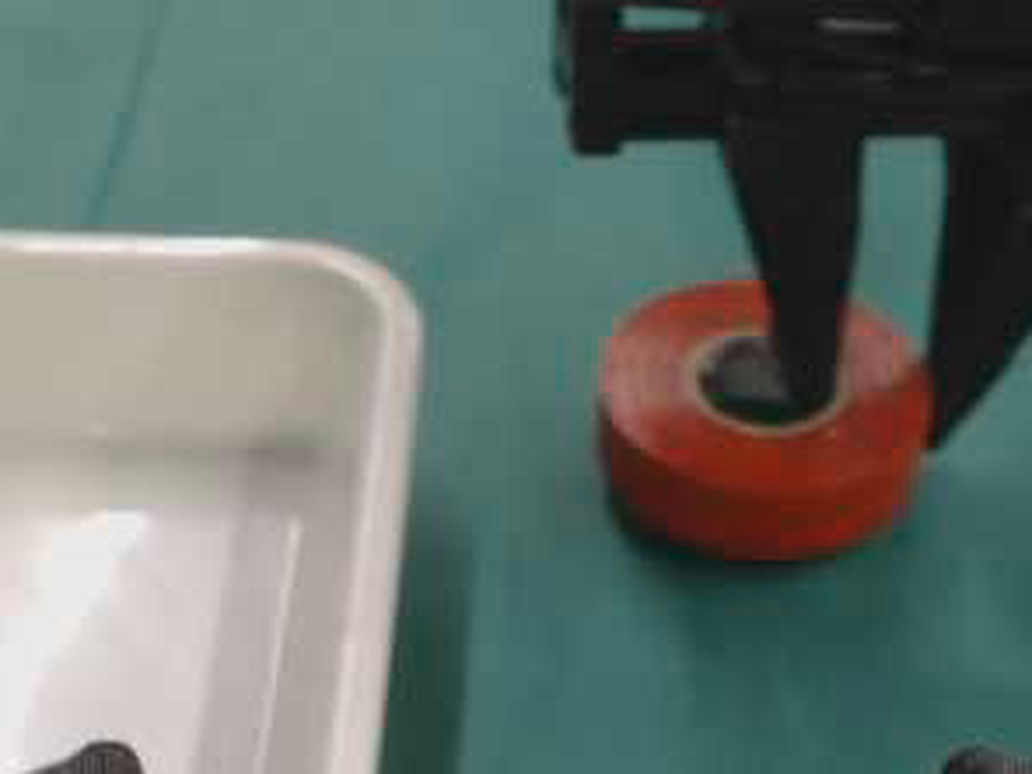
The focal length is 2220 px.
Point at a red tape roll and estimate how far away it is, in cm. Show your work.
Location: (722, 485)
Opposite edges: (604, 388), (922, 460)
Apparent span = sqrt((922 - 604)^2 + (460 - 388)^2) = 326 px
Real span ≈ 7.3 cm
Depth = focal length * real span / apparent span = 2220 * 7.3 / 326 = 49.7 cm
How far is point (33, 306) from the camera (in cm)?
50.2
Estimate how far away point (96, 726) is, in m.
0.46
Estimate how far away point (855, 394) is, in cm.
49.8
